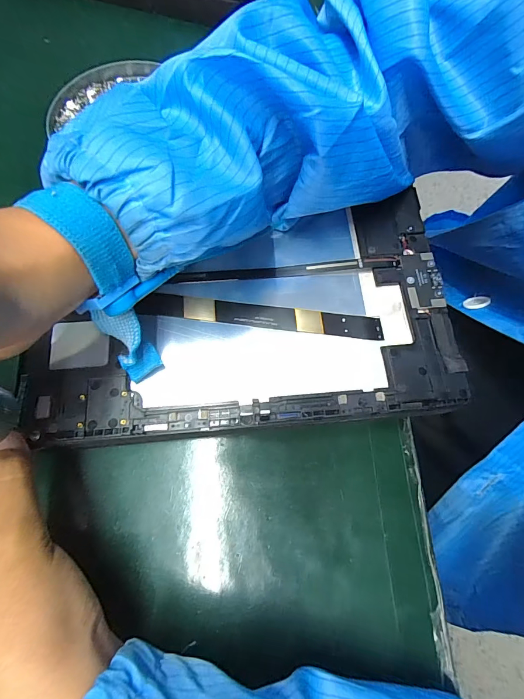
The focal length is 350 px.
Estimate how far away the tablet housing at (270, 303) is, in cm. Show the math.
Edges: (20, 418), (444, 294)
Actual size ≈ 25.2 cm
Size in the image = sqrt((444 - 20)^2 + (418 - 294)^2) = 442 px
Distance = focal length * actual size / size in the image = 350 * 25.2 / 442 = 20.0 cm
